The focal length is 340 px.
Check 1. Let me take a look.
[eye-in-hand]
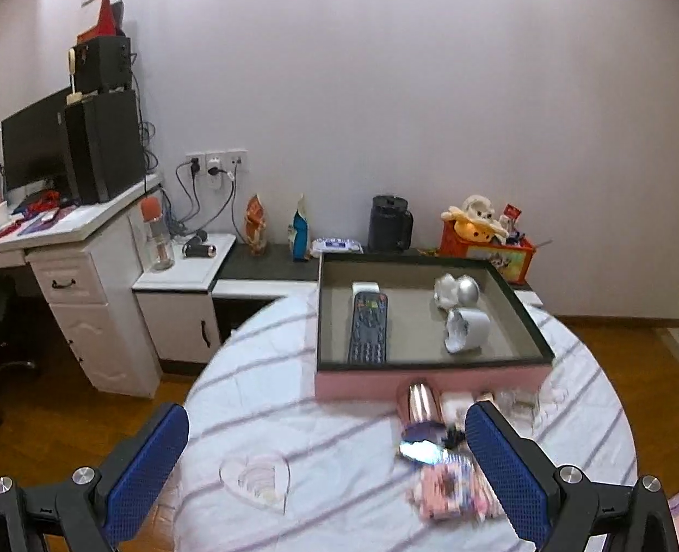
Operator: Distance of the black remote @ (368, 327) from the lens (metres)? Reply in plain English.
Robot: The depth is 0.405 meters.
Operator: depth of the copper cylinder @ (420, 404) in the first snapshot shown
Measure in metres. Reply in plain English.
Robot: 0.301 meters.
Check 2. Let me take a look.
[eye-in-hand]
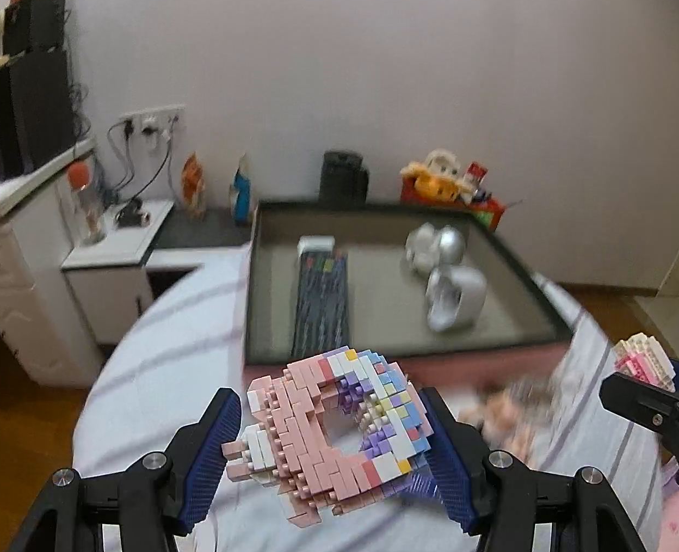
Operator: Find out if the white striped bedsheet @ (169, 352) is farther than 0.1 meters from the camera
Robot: yes
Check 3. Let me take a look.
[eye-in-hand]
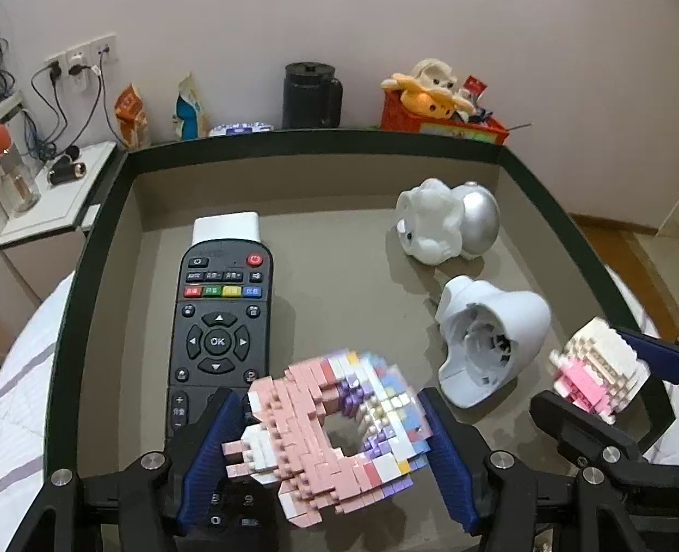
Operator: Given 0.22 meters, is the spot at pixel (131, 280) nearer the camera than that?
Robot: yes
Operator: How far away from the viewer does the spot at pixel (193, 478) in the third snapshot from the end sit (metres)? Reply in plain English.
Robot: 0.246 meters from the camera.
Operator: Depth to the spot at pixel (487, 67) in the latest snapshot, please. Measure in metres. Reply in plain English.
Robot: It's about 0.883 meters away.
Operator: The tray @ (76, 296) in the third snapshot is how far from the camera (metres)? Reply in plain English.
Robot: Looks like 0.110 meters.
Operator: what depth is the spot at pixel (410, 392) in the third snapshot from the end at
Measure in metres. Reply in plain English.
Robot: Depth: 0.317 meters.
